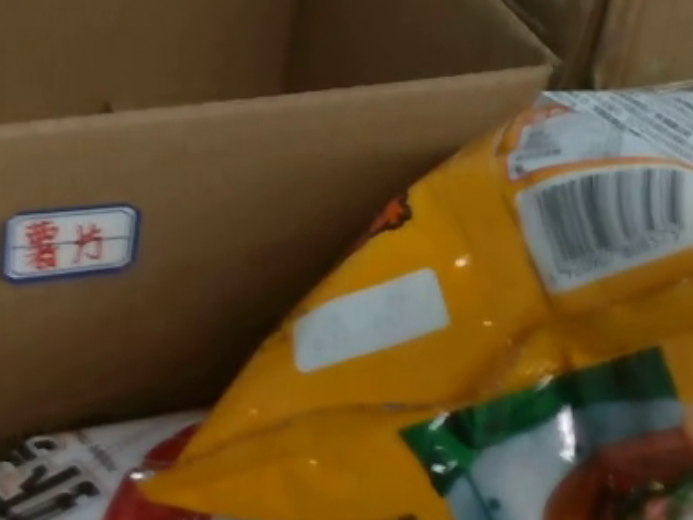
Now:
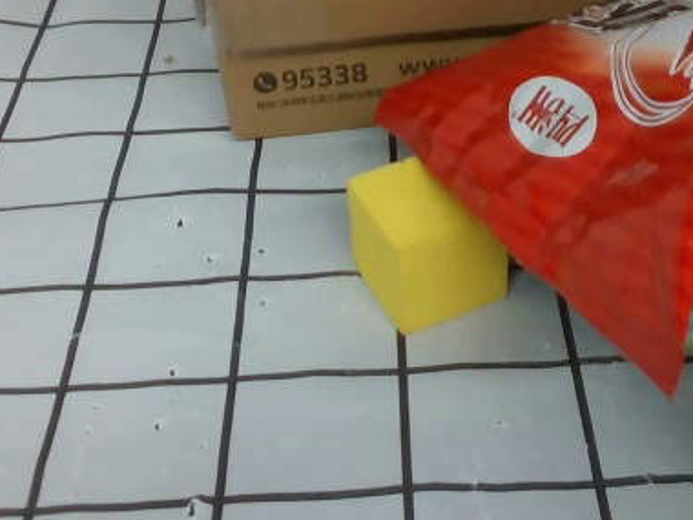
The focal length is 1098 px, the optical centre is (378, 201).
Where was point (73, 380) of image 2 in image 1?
out of view
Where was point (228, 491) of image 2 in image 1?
out of view
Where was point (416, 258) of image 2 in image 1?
out of view
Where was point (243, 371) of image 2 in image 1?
out of view
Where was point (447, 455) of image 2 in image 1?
out of view
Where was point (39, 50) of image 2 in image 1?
out of view
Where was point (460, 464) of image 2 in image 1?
out of view
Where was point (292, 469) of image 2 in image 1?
out of view
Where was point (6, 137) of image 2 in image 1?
out of view
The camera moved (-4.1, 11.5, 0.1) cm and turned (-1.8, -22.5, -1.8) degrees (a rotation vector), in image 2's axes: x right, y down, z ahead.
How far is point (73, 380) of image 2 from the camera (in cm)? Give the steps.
Match in image 1: out of view, so can't triangulate
Depth by eye ≈ 30.2 cm
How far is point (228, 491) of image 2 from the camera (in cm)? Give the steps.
Match in image 1: out of view, so can't triangulate
Depth by eye ≈ 27.0 cm
